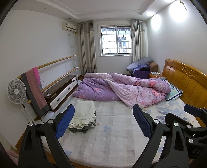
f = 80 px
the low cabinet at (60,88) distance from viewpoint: 199.9 centimeters
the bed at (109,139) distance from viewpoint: 61.7 centimeters
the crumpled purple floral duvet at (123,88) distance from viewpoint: 120.5 centimeters
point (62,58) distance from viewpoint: 208.8 centimeters
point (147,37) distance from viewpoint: 271.2 centimeters
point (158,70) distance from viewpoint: 221.4 centimeters
